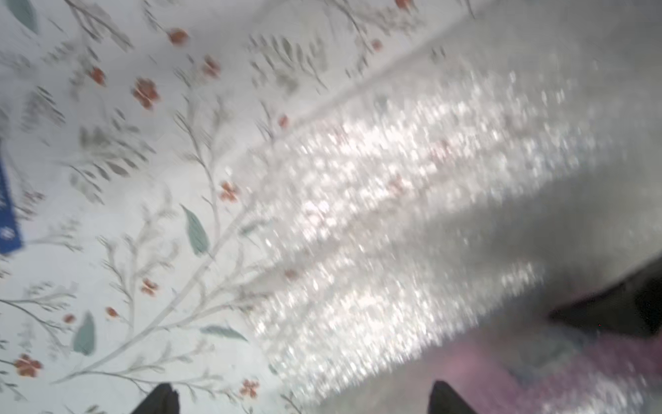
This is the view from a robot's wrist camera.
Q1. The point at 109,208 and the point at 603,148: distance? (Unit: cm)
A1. 33.6

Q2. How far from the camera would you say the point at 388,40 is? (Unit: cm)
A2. 21.8

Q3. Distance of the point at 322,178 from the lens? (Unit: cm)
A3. 22.7

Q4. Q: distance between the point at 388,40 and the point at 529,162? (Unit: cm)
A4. 12.2

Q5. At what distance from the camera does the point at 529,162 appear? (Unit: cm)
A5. 24.1

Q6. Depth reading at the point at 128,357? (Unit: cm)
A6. 23.2

